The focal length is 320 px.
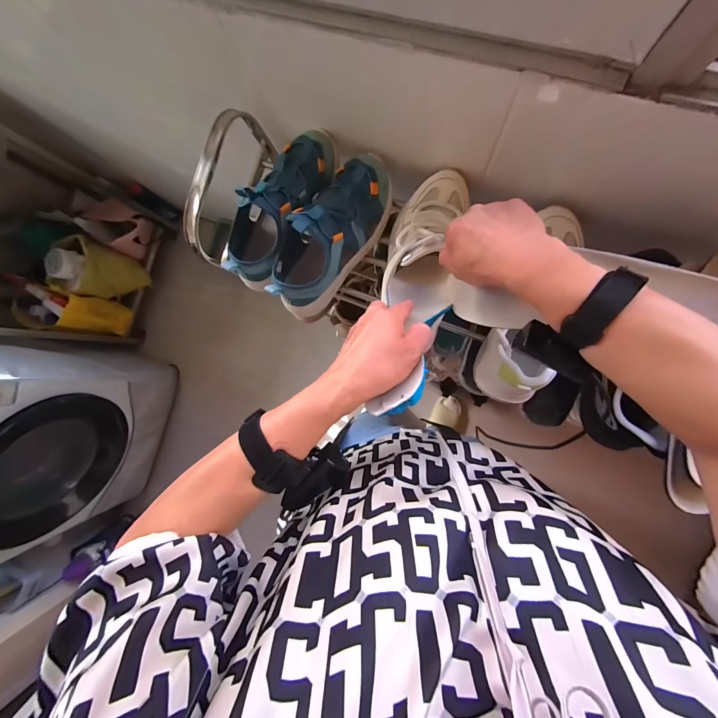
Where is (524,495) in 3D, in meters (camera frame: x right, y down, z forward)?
(0.122, 0.101, 0.236)

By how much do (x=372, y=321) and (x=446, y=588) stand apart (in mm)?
205

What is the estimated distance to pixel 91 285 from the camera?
1166 mm

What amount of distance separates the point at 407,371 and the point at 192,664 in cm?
23.3

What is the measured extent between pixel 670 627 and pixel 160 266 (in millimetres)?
1691

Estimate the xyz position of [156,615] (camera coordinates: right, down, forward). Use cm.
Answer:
(-11.7, 14.7, 18.3)

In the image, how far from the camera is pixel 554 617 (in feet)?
0.559

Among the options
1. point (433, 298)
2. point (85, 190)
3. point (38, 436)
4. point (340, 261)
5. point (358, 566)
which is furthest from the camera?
point (85, 190)

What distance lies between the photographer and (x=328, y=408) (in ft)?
0.870

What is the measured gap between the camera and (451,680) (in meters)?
0.152

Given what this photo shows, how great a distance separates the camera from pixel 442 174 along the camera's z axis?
45.1 cm

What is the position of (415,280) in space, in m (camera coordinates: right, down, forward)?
(0.078, -0.107, 0.436)

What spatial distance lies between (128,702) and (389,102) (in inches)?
26.10

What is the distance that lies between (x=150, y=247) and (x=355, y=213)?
1.288 metres

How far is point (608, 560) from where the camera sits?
188 mm

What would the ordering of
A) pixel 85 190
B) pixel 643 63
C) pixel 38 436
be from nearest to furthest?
1. pixel 643 63
2. pixel 38 436
3. pixel 85 190

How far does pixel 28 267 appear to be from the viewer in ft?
3.900

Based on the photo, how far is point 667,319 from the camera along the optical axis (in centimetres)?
22.9

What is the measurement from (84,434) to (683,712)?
4.866 ft

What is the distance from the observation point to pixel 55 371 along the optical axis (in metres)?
0.966

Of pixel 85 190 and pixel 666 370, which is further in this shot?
pixel 85 190

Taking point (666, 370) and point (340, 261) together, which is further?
point (340, 261)

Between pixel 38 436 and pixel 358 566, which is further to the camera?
pixel 38 436
